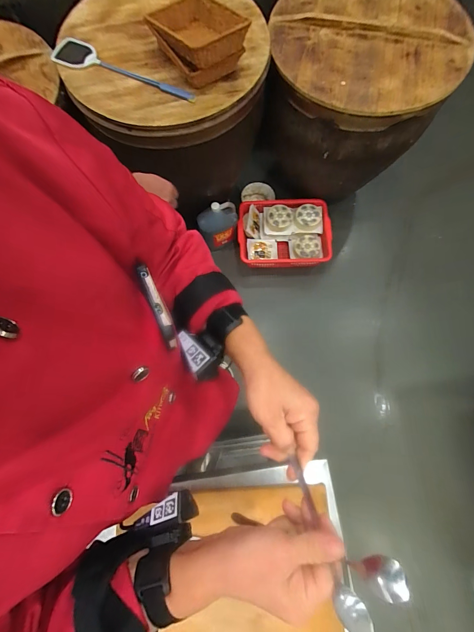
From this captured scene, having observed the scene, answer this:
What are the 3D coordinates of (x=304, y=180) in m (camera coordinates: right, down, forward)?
(0.346, -0.694, 1.518)

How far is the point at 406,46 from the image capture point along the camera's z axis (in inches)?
41.20

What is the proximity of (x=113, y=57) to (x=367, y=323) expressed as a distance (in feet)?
5.805

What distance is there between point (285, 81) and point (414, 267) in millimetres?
1225

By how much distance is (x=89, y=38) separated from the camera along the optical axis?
1.009 metres

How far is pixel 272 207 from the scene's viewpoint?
1.539 metres

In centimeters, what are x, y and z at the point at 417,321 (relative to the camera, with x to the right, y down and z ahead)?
(106.1, 3.3, 174.2)

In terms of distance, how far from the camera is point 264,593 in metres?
0.240

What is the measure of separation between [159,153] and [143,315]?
0.961 metres

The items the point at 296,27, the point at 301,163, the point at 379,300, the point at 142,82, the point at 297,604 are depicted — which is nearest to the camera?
the point at 297,604

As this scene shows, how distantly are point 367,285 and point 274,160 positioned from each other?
2.996 feet

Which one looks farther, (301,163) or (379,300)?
(379,300)

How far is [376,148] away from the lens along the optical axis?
1.149m

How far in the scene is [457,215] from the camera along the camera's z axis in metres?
1.565

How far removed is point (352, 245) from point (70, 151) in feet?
5.862

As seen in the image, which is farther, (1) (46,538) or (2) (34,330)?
(1) (46,538)

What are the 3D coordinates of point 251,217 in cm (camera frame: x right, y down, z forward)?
(7.7, -52.2, 156.0)

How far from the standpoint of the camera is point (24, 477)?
0.183m

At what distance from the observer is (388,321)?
1813mm

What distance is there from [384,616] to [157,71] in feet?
7.029

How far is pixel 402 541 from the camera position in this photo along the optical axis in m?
1.327

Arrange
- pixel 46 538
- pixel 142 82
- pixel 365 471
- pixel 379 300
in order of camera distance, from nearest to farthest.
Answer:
pixel 46 538, pixel 142 82, pixel 365 471, pixel 379 300

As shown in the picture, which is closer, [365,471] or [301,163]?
[301,163]
